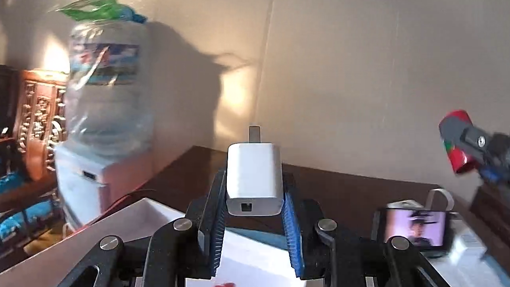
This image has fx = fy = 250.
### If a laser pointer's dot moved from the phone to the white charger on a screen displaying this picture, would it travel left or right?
left

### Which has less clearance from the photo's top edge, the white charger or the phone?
the white charger

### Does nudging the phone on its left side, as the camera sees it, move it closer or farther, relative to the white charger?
farther

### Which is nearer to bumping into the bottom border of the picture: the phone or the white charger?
the phone

